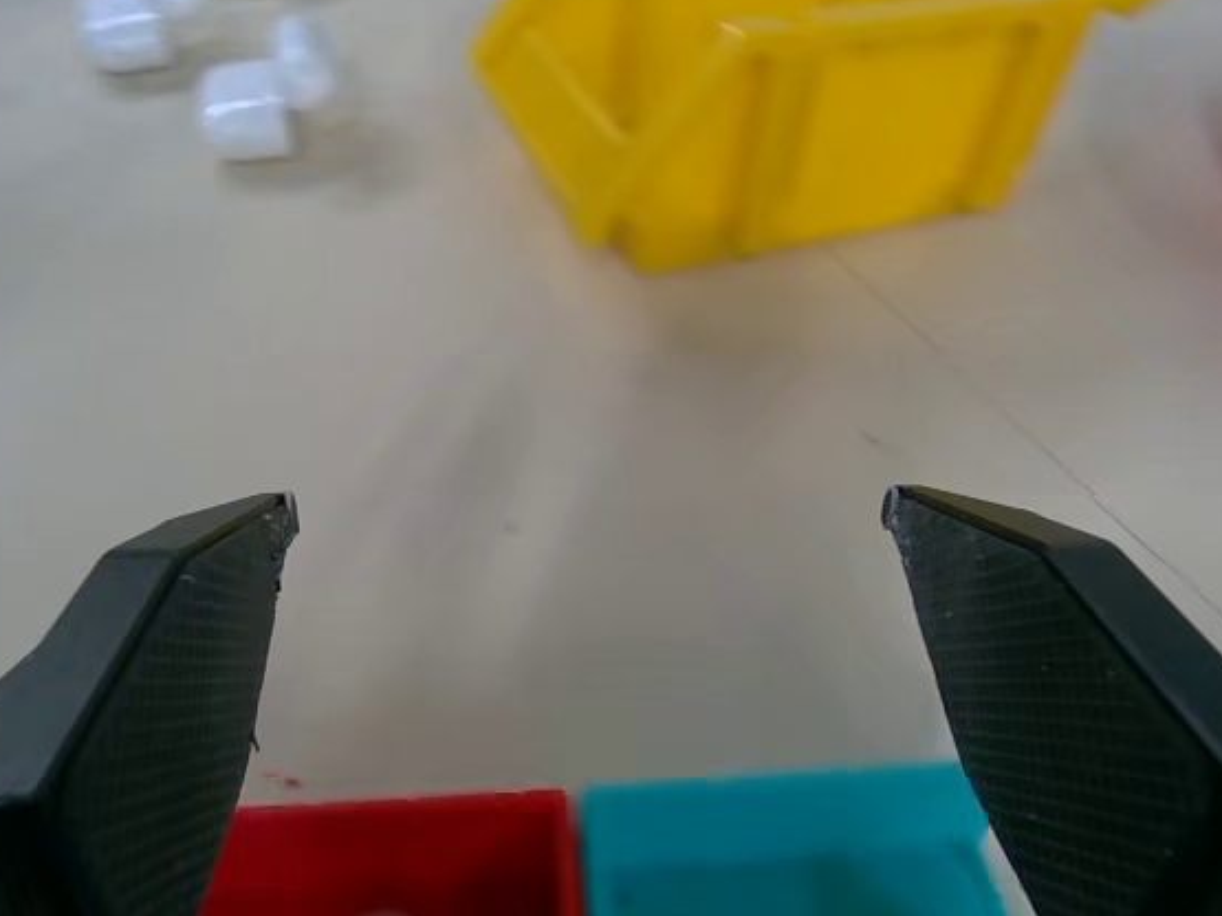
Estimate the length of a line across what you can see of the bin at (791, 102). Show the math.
Actual size ~ 18.7 cm
Edge pixels: (494, 102), (1055, 102)
Apparent size = 1055 - 494 = 561 px
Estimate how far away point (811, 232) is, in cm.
28.3
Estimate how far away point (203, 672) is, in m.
0.075
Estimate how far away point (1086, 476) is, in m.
0.238
